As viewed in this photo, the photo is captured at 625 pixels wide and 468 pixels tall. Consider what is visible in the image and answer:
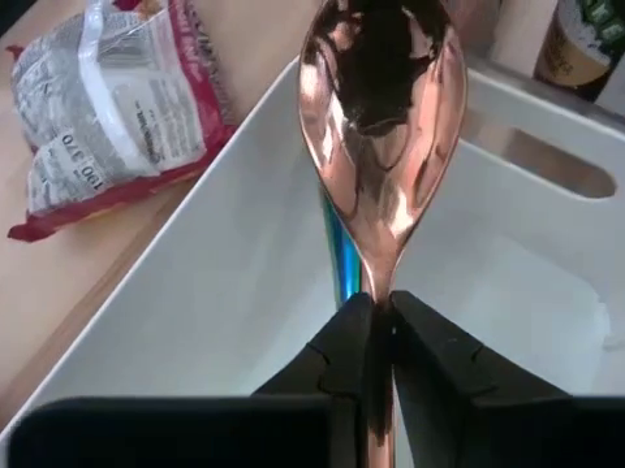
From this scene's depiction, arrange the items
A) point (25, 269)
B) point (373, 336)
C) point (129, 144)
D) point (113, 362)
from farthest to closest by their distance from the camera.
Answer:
point (25, 269) > point (129, 144) > point (113, 362) > point (373, 336)

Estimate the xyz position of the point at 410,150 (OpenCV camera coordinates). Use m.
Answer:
(0.024, -0.021, 0.102)

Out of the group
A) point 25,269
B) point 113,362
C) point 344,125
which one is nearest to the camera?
point 344,125

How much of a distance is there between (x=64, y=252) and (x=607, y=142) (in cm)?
25.0

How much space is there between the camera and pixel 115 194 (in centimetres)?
21.3

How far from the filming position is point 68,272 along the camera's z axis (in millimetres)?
232

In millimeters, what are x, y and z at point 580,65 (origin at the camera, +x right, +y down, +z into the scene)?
(92, -58, 137)

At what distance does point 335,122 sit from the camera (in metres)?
0.105

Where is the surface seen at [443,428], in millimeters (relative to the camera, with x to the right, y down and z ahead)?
(21, 31, 65)

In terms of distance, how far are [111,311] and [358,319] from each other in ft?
0.250

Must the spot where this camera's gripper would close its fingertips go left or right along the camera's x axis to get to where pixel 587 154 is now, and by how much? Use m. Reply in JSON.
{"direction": "right", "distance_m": 0.057}

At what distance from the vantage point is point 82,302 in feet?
0.734

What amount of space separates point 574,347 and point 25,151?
315mm

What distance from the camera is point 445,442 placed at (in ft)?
0.209

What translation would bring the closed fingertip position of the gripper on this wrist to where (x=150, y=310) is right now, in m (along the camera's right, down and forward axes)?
(-0.069, 0.003, 0.026)

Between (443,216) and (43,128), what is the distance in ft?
0.649

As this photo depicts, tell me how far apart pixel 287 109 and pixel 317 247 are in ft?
0.247

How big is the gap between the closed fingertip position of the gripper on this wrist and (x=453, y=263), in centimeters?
8.9

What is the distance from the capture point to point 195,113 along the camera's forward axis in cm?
20.6

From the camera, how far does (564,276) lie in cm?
17.1

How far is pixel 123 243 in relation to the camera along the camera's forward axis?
229 millimetres

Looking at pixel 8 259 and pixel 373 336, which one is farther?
pixel 8 259

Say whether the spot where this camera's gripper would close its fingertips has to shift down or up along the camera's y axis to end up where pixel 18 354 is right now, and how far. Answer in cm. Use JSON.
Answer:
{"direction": "down", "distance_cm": 4.1}

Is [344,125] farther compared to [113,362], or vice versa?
[113,362]

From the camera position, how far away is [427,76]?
102 mm

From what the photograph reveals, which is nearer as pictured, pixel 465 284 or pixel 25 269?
pixel 465 284

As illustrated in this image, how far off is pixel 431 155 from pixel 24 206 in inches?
9.71
